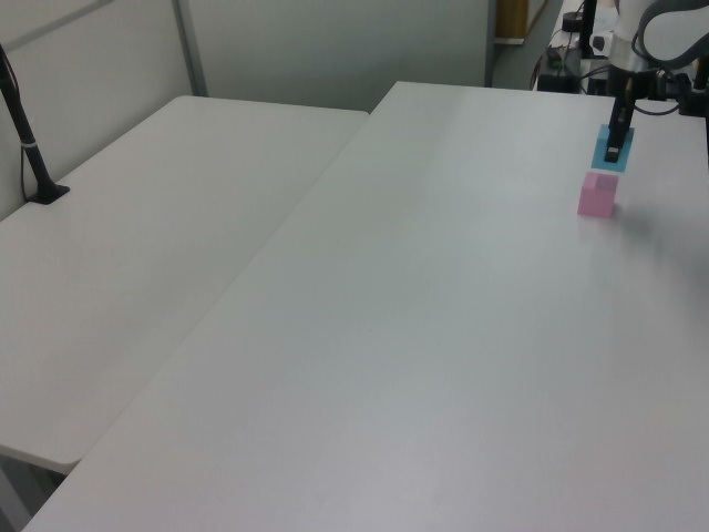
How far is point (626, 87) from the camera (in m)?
1.137
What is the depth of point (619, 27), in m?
1.095
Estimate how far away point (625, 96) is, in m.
1.147
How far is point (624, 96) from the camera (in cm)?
114.8
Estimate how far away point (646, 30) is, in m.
0.974
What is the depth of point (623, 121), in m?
1.148
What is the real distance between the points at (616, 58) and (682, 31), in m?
0.181
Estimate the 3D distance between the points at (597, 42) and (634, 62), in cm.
9.1
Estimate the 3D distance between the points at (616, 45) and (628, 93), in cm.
8.4
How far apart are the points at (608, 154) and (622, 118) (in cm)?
8.4
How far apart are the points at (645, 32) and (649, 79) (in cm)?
17.2
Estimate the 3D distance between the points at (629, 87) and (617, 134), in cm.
8.1
